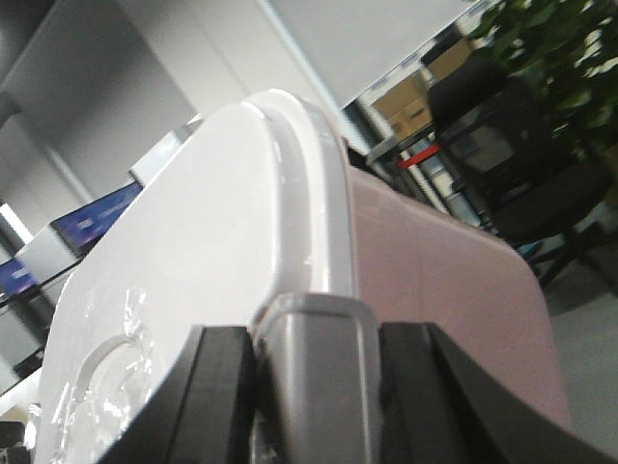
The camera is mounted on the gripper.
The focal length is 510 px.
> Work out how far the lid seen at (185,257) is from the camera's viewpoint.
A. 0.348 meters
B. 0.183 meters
B
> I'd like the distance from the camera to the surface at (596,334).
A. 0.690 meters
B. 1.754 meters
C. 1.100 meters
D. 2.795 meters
B
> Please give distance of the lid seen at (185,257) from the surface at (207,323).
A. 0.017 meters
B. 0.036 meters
B
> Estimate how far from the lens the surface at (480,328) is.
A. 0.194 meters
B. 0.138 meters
A
